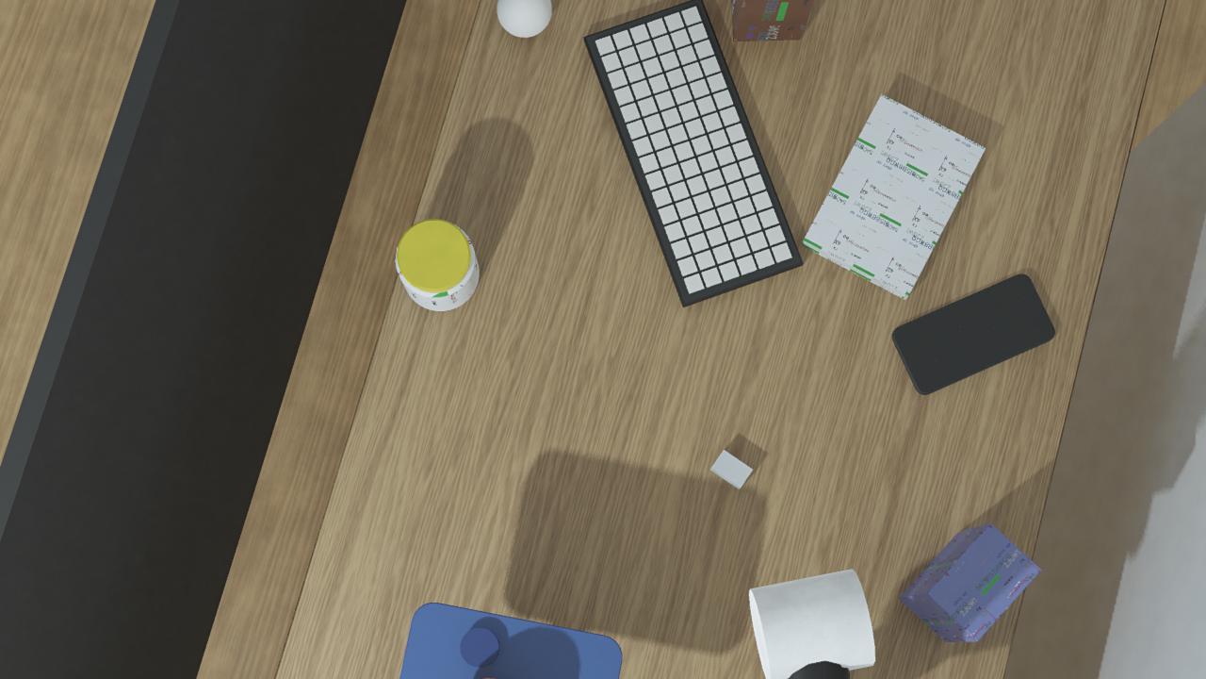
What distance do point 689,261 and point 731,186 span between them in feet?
0.295

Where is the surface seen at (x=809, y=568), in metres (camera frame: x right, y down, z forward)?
(0.206, 0.228, 1.865)

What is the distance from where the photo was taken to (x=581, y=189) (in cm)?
192.6

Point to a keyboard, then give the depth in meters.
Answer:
(692, 152), 1.919 meters

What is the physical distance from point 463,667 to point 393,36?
47.09 inches

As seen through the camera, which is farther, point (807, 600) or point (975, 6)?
point (975, 6)

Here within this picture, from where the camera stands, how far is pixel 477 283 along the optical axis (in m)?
1.899

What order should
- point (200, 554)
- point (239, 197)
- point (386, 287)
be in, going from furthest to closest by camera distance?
point (386, 287)
point (200, 554)
point (239, 197)

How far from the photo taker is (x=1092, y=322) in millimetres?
2481

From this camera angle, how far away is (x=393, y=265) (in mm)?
2583

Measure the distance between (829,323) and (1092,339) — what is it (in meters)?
0.687

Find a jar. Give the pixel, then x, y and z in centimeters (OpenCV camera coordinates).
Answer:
[437, 264], at (-16.0, -7.2, 181.1)

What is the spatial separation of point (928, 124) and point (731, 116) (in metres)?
0.202

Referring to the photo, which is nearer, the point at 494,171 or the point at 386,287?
the point at 494,171

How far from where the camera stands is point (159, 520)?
2057 mm

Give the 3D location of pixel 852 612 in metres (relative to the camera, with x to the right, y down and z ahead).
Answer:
(0.175, 0.191, 1.314)

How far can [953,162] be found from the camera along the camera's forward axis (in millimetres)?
1911

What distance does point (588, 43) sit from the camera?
1.938 m

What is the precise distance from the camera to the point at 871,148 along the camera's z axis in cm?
191.3
